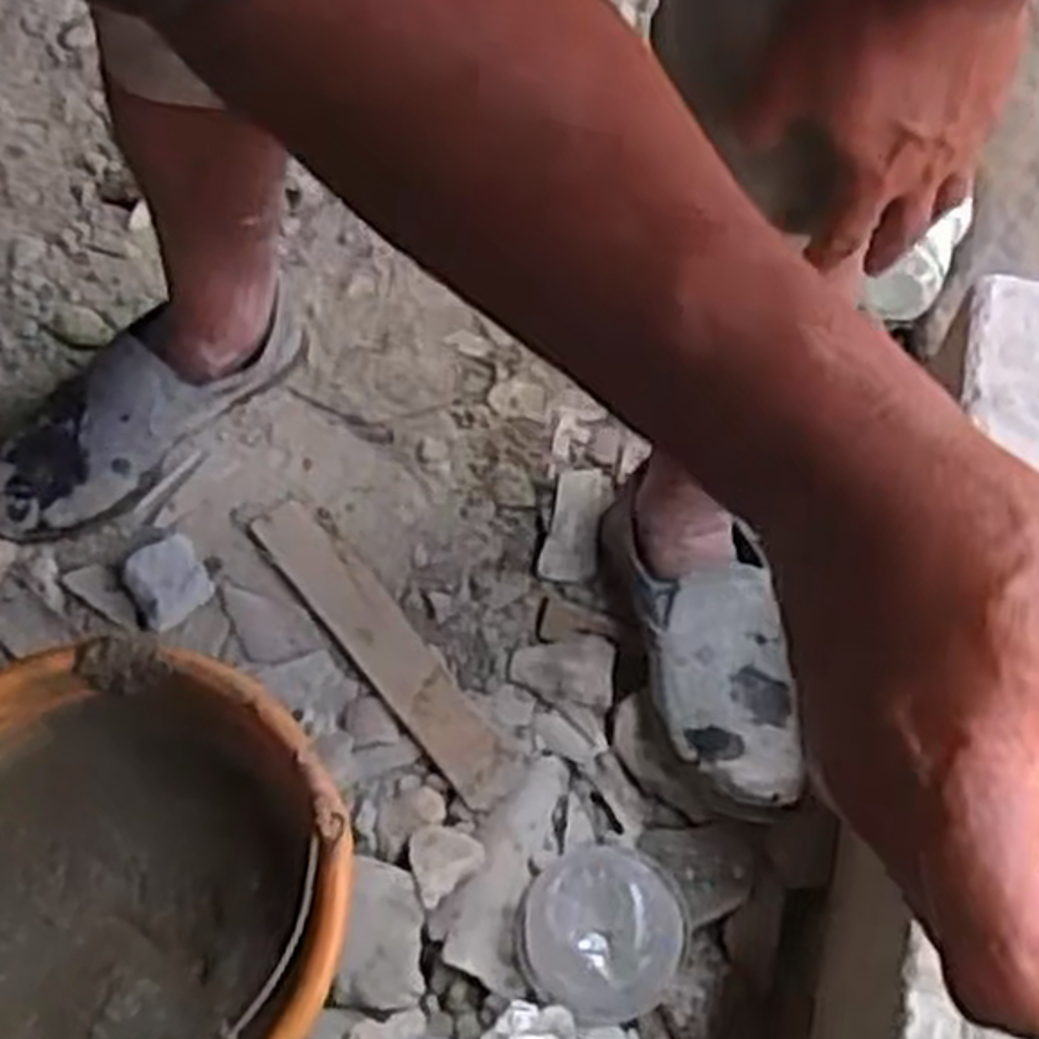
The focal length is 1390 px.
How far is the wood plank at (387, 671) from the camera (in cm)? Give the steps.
Opposite edges: (273, 508), (504, 794)
Physical span ≈ 25.3 cm
Span in the image = √((504 − 273)² + (794 − 508)²) = 368 px
Depth = focal length × physical span / span in the image = 1390 × 25.3 / 368 = 95.6 cm
